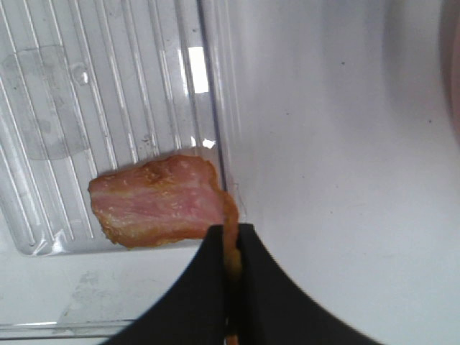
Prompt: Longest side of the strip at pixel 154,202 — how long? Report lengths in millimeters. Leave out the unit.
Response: 65

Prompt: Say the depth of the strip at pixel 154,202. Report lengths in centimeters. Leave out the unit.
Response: 17.3

